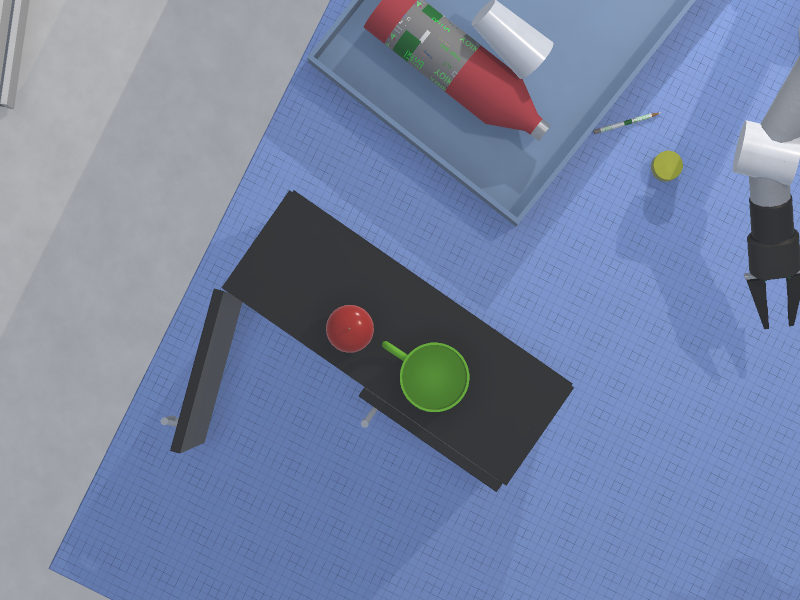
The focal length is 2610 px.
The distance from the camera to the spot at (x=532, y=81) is 3.95 meters.
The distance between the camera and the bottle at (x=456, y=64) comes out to 3.86 meters.
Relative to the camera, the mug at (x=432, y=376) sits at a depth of 3.50 meters.
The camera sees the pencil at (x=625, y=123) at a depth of 3.95 meters.
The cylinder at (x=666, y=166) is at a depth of 3.91 meters.
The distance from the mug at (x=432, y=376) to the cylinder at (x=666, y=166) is 0.62 meters.
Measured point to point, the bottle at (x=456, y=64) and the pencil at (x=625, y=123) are 0.28 meters apart.
